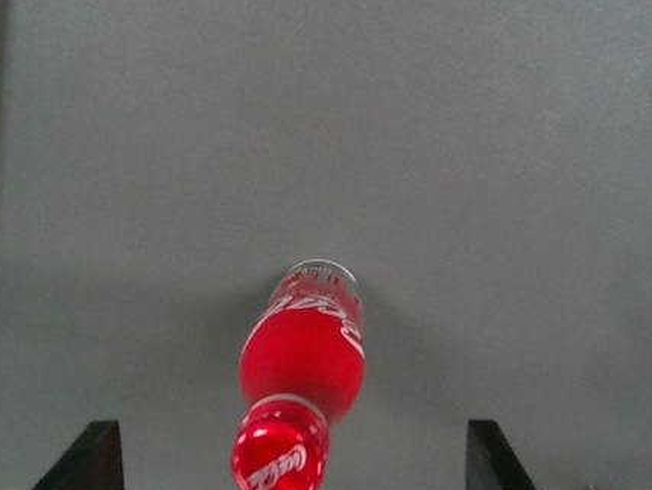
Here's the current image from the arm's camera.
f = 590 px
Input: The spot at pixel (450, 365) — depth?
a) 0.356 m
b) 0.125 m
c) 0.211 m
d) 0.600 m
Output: a)
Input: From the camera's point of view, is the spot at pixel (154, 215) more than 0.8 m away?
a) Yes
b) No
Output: b)
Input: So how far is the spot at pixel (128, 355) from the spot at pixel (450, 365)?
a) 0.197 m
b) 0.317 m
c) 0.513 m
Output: a)
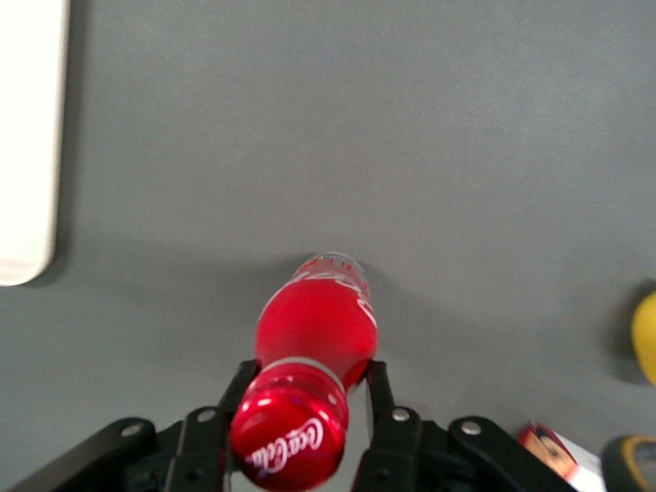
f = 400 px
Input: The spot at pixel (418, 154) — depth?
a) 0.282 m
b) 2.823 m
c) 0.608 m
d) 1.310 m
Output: a)
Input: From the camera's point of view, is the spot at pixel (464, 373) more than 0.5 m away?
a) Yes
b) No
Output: b)
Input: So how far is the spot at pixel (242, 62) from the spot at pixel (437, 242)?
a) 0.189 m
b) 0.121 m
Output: a)
